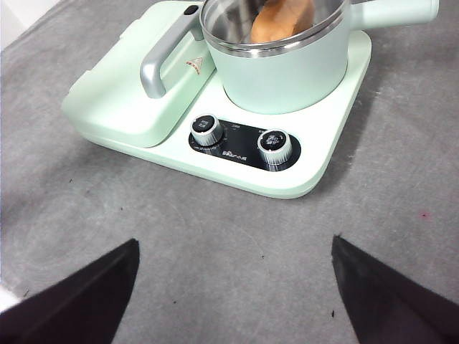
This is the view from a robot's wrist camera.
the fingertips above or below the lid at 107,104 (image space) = below
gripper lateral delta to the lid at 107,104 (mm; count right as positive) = -159
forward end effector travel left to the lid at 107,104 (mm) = 302
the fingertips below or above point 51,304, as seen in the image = above
